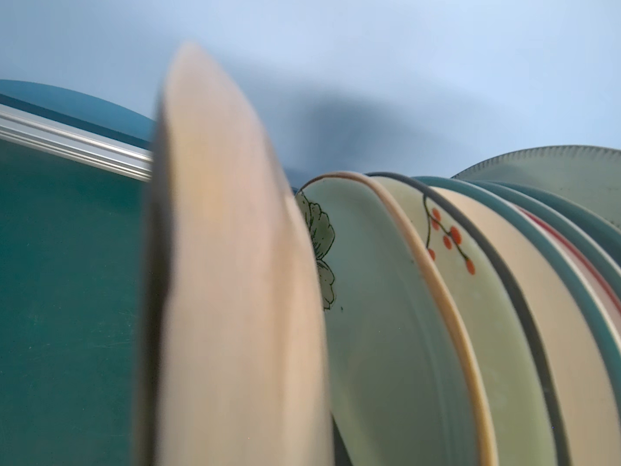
Measured from the camera, the farther of the spot at pixel (590, 127) and the spot at pixel (535, 68) is the spot at pixel (590, 127).
Straight-line distance, the spot at pixel (535, 68) to the spot at pixel (416, 110): 0.095 m.
From the spot at pixel (23, 281) to the spot at pixel (474, 59) it is 0.558 m.
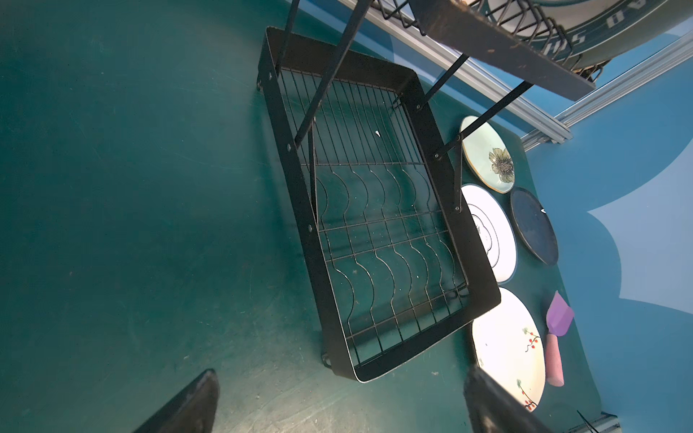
Measured from the camera, the farther of the spot at pixel (176, 208) and the spot at pixel (366, 73) is the spot at pixel (366, 73).
Straight-line distance, the spot at pixel (176, 208) to the spot at pixel (102, 88): 0.141 m.
From the spot at pixel (330, 245) to the spot at pixel (428, 61) it is 0.484 m.
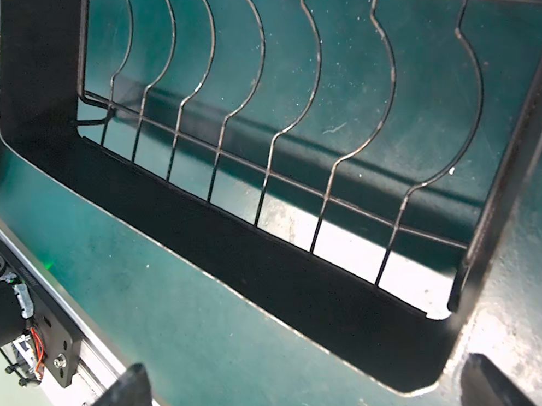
Measured from the camera, the farther of the spot at pixel (476, 57) and the spot at pixel (265, 394) is the spot at pixel (265, 394).
Straight-line distance, the spot at pixel (347, 75) to the spot at pixel (130, 45): 0.172 m.
From the spot at pixel (253, 88) to the spot at pixel (476, 57) it is 0.116 m.
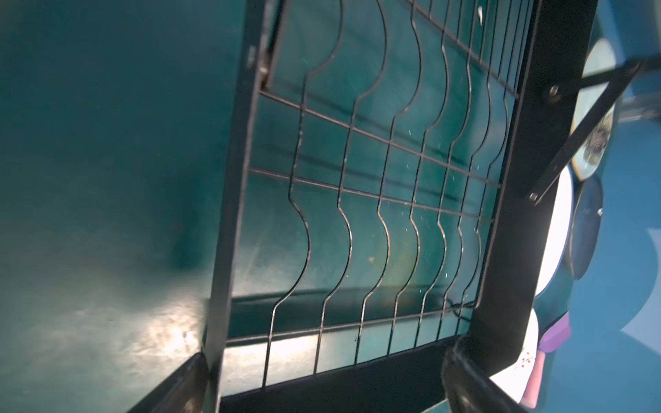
Measured from the camera, the farther of the spot at pixel (327, 169) and the spot at pixel (142, 197) is the spot at pixel (327, 169).
Straight-line distance, the spot at pixel (254, 389) to the spot at pixel (142, 197): 0.137 m.
From the spot at pixel (339, 72) to the spot at pixel (593, 299) it is 0.760 m.
